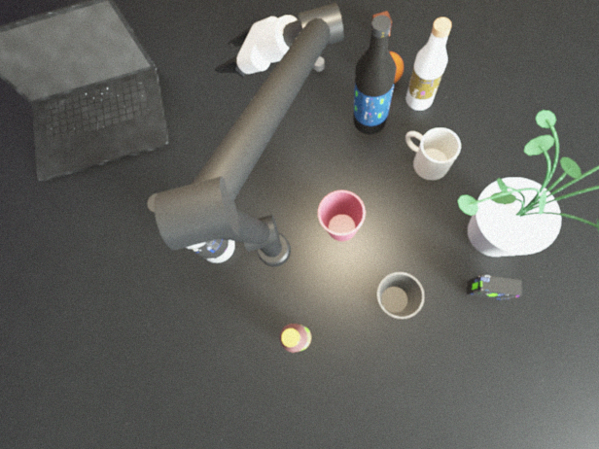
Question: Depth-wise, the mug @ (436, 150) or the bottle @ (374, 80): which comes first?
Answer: bottle

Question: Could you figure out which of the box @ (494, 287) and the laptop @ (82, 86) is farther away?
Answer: laptop

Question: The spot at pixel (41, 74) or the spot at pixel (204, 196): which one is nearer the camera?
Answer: spot at pixel (204, 196)

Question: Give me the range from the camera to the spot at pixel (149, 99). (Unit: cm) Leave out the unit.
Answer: 99.9

